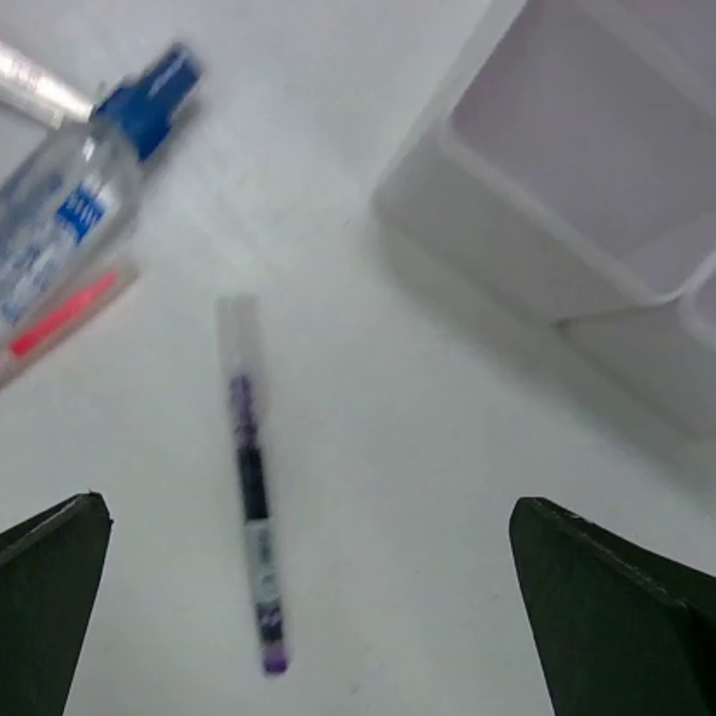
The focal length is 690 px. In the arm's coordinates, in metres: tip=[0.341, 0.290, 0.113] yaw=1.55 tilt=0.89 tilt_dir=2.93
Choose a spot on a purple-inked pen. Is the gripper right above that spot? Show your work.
Purple-inked pen: at (238, 334)
Going straight down, the gripper lands at: (246, 474)
Error right in the picture ≈ -0.002 m
Error up in the picture ≈ 0.052 m
Picture right, in the arm's axes = (cos(yaw), sin(yaw)) = (cos(1.55), sin(1.55)) = (0.021, 1.000)
Picture up, in the arm's axes = (-sin(yaw), cos(yaw)) = (-1.000, 0.021)
Move = error right × picture right + error up × picture up = -0.002 × (0.021, 1.000) + 0.052 × (-1.000, 0.021) = (-0.052, -0.001) m
Goal = tip + move = (0.341, 0.290) + (-0.052, -0.001) = (0.289, 0.289) m
Distance to move = √((-0.052)² + (-0.001)²) = 0.052 m
Lined up (within 0.02 m)? 0.052 ≥ 0.02, so no
